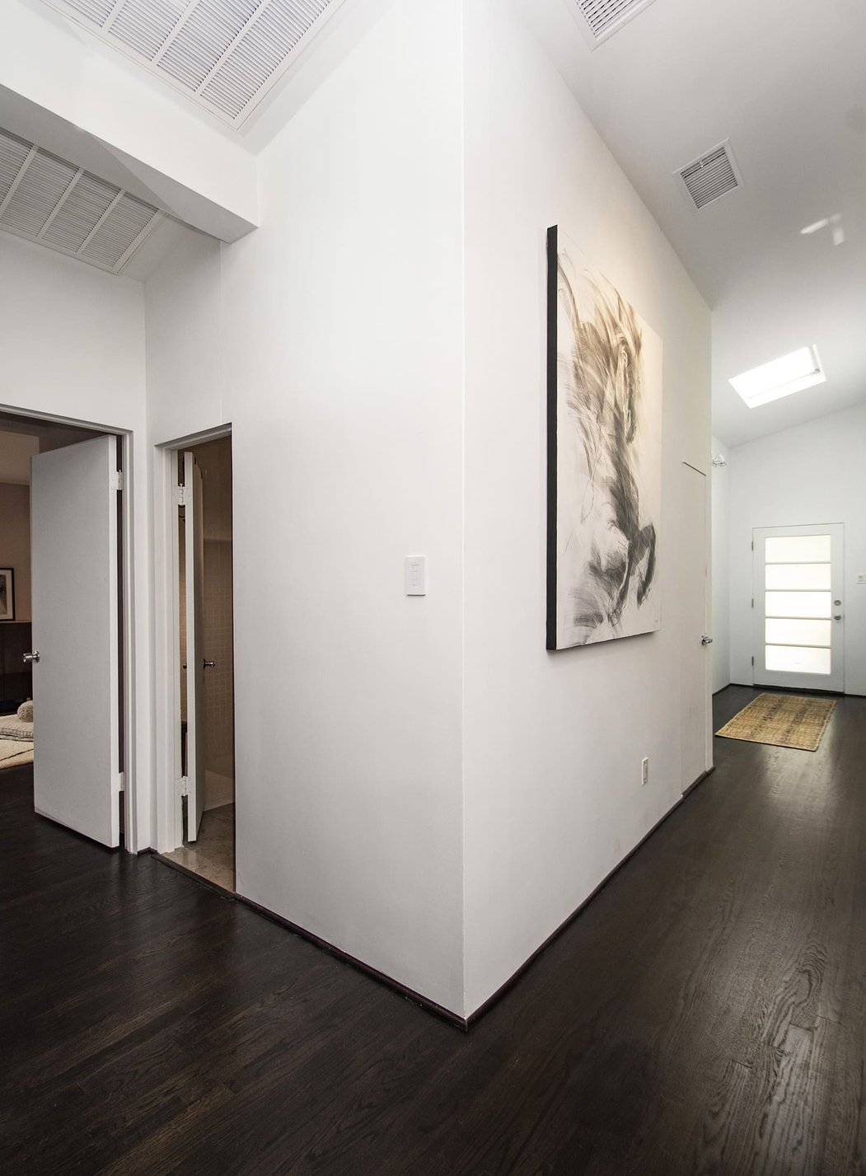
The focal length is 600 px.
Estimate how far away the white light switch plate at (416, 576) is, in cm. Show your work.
Edge pixels: (415, 555), (415, 597)
Real span ≈ 12.7 cm
Span in pixels = 597 − 555 = 42 px
Distance = focal length × real span / span in pixels = 600 × 12.7 / 42 = 181.4 cm
